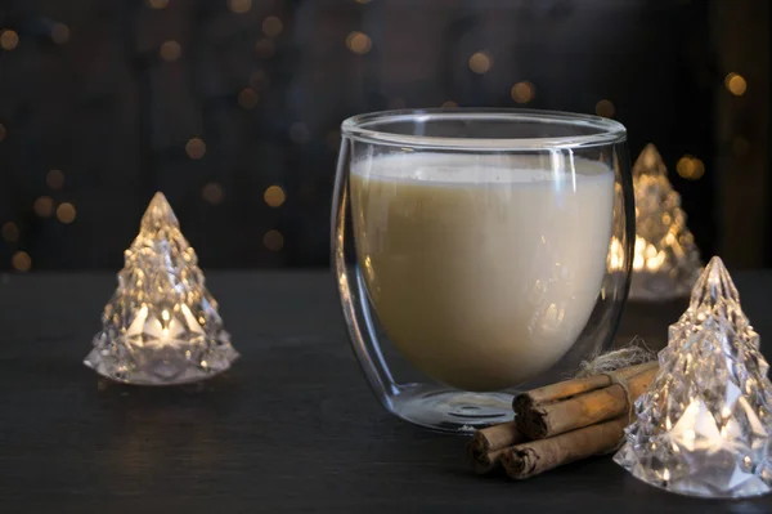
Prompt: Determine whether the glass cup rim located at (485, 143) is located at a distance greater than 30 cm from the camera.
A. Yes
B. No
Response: A.

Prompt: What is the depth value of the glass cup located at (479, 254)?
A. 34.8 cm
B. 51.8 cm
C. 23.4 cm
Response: B.

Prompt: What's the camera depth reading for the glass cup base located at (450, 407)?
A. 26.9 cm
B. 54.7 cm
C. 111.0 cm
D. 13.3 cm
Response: B.

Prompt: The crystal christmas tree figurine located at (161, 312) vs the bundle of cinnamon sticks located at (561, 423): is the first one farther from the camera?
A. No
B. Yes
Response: B.

